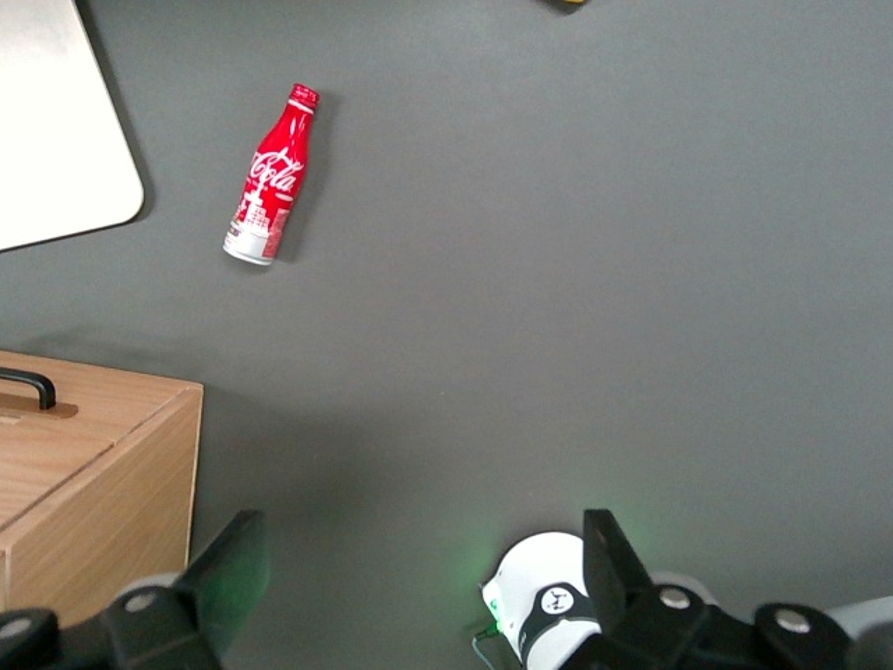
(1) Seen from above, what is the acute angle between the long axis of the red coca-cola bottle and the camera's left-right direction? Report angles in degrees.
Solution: 66°
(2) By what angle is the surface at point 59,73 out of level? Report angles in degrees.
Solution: 0°
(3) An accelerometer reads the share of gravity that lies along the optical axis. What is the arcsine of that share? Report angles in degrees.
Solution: 75°
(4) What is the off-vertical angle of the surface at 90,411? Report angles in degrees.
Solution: 1°
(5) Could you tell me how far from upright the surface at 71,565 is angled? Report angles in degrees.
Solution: 3°
